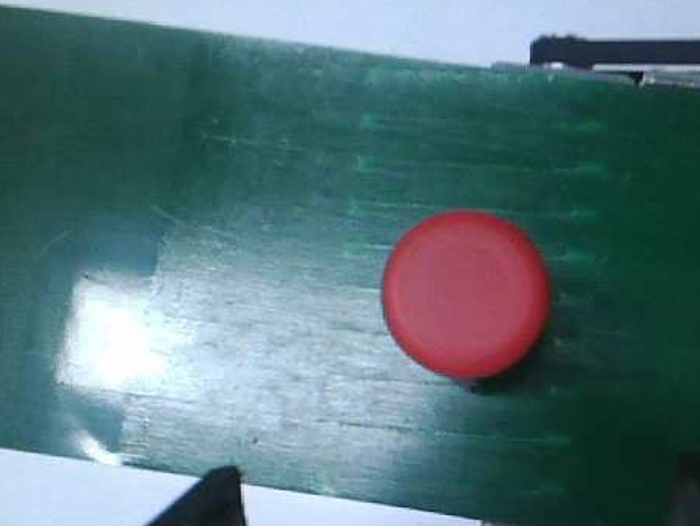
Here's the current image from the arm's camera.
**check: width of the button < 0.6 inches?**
Nope.

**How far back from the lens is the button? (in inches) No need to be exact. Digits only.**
7

